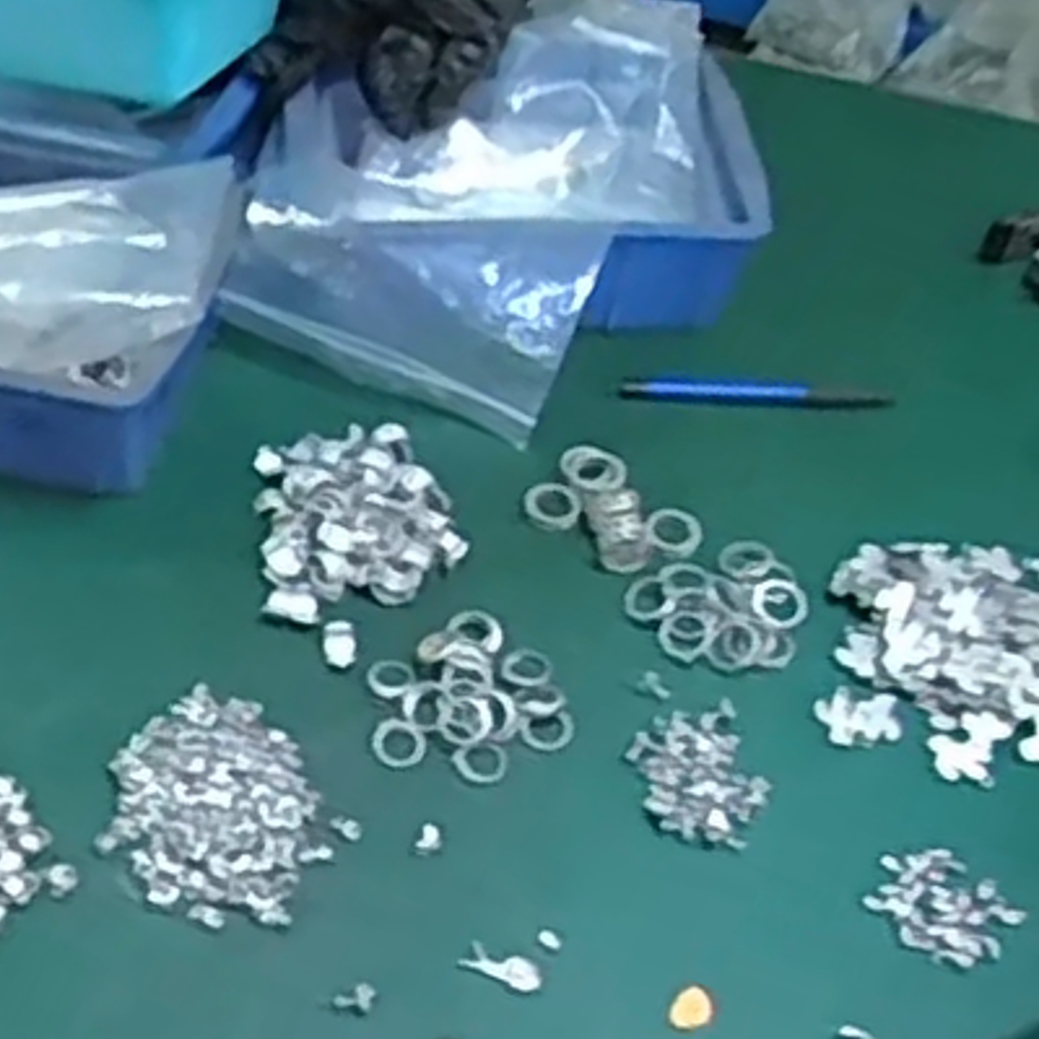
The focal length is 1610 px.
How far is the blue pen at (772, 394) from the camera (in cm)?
83.3
